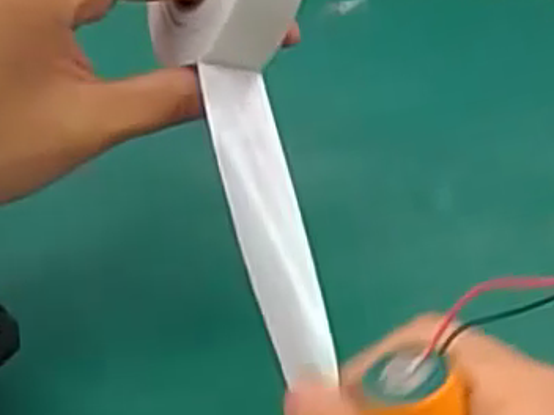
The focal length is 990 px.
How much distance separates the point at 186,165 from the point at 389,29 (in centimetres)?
12.1

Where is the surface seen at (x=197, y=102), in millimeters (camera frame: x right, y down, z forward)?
(-24, -31, 301)

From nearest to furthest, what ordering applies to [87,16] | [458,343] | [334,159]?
[458,343] → [87,16] → [334,159]

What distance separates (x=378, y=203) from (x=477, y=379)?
0.595 ft

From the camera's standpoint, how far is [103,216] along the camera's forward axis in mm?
374

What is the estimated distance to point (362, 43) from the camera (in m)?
0.43

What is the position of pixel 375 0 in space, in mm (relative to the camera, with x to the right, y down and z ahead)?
(45, -94, 445)

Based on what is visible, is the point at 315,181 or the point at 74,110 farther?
the point at 315,181

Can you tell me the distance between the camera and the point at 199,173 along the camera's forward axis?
36.9 cm

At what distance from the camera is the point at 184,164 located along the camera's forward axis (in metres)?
0.37

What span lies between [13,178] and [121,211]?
8.4cm

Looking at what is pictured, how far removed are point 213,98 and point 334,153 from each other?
4.84 inches

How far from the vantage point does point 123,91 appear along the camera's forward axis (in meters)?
0.29

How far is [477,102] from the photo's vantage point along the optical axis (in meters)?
0.41

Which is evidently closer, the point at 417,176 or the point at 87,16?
the point at 87,16

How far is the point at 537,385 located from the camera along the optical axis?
20.8cm

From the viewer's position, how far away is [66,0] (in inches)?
10.75

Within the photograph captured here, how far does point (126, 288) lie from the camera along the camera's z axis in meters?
0.36

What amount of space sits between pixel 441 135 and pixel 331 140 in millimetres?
46

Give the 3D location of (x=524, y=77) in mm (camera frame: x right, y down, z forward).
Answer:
(104, -54, 407)

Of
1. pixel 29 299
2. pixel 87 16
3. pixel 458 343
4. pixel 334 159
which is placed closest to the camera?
pixel 458 343

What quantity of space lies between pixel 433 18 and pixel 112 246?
173 millimetres
